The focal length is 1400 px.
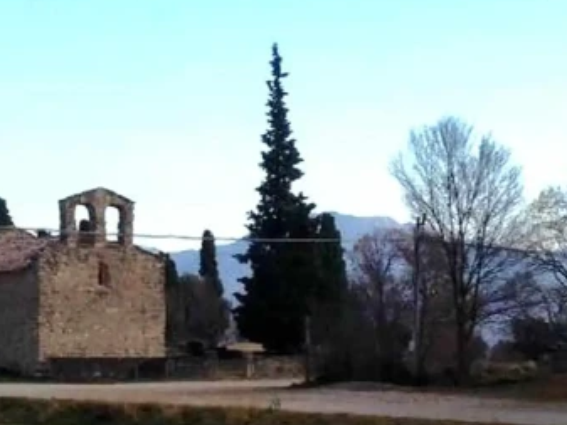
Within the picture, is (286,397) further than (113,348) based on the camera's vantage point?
No

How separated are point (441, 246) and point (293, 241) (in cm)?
878

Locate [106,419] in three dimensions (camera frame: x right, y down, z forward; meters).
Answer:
(-4.23, 4.95, 33.36)

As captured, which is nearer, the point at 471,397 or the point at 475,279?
the point at 471,397

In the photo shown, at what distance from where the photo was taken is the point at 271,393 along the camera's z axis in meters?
43.4

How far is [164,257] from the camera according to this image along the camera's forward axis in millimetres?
62696

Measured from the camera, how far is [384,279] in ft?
216

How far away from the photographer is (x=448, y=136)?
53267mm

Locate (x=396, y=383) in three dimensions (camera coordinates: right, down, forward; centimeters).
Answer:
(391, 596, 4872)

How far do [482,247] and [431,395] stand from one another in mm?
12252

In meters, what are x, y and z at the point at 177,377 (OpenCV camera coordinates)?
(-4.31, 6.70, 56.80)

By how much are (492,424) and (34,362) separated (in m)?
31.4

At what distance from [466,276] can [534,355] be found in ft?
33.7

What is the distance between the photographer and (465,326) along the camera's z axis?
52089 mm

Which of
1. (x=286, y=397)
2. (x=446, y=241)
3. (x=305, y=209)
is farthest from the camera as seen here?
(x=305, y=209)

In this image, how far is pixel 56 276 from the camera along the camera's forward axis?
57658 mm

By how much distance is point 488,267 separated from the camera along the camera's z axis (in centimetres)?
5388

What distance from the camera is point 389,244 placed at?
7027 cm

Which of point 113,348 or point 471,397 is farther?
point 113,348

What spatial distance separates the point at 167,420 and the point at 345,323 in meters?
19.6

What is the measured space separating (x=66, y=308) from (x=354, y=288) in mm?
13034

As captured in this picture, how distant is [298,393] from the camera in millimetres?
43197

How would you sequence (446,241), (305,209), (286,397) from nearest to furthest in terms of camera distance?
(286,397) → (446,241) → (305,209)
